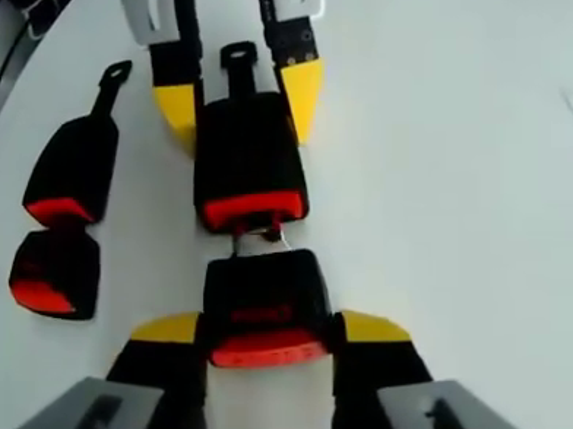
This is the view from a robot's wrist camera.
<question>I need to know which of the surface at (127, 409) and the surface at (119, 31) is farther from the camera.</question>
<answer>surface at (119, 31)</answer>
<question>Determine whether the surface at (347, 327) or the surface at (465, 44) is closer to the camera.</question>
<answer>surface at (347, 327)</answer>
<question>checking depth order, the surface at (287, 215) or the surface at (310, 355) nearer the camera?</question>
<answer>surface at (310, 355)</answer>
